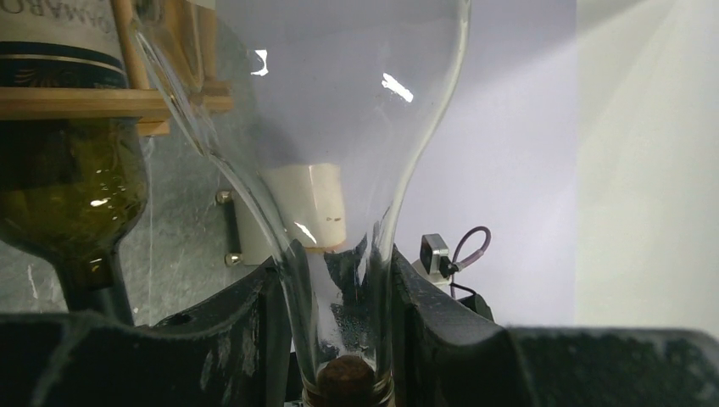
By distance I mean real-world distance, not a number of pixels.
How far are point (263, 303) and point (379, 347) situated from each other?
0.157 ft

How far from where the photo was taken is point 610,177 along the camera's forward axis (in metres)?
1.010

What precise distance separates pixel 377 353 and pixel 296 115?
7.7cm

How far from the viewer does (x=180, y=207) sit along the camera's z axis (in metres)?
0.586

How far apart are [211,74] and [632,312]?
1401 millimetres

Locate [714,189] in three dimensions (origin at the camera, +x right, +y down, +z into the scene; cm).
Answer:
(100.7, -4.6, 102.5)

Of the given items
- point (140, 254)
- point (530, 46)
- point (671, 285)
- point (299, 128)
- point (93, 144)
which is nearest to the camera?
point (299, 128)

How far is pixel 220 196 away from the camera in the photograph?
730mm

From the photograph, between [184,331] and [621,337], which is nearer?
[621,337]

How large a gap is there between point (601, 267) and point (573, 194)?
0.824 feet

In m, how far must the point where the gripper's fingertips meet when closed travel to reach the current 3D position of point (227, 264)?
0.640

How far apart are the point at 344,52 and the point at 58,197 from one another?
163 mm

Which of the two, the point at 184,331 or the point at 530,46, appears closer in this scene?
the point at 184,331

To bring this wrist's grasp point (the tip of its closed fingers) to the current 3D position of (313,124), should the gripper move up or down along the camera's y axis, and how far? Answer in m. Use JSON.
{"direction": "up", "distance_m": 0.038}

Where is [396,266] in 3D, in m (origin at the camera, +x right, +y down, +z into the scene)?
(0.012, 0.019, 0.112)

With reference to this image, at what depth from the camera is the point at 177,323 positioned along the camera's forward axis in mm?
69

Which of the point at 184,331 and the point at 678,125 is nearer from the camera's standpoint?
the point at 184,331

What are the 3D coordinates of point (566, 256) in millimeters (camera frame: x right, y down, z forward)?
(603, 147, 1052)

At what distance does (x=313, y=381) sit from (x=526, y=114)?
0.996m

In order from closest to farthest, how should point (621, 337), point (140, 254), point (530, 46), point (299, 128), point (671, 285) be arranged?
point (621, 337) → point (299, 128) → point (140, 254) → point (530, 46) → point (671, 285)

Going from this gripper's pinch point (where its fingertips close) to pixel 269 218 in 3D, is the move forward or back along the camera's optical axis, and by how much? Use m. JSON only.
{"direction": "back", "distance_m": 0.047}

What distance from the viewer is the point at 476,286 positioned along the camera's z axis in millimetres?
1035

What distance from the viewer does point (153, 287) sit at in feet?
1.596

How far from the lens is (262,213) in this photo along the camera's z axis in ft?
0.335

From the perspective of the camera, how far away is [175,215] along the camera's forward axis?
56.8 centimetres

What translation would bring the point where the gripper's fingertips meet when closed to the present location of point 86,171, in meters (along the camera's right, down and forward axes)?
(-0.127, -0.034, 0.027)

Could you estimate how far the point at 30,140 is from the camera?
160 millimetres
